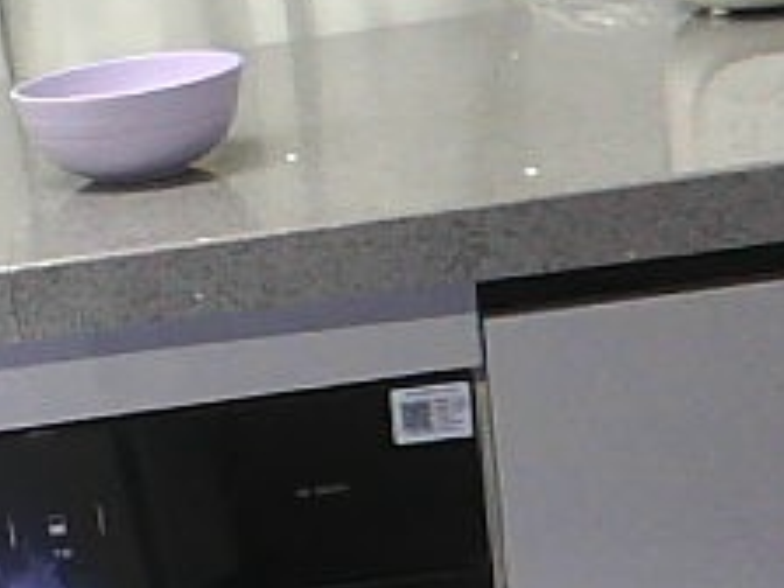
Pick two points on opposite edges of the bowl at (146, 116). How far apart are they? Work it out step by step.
Physical size ≈ 11.6 cm
Endpoints: (28, 134), (236, 104)
Size in the image = √((236 - 28)² + (134 - 104)²) = 210 px
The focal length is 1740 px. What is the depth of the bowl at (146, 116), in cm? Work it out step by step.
Distance from the camera = focal length · physical size / size in the image = 1740 · 11.6 / 210 = 96.1 cm
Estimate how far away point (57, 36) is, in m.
1.455
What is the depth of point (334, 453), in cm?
88.7
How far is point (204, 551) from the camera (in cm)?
90.5
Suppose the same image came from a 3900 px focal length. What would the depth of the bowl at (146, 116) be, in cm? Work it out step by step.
Distance from the camera = focal length · physical size / size in the image = 3900 · 11.6 / 210 = 215.4 cm
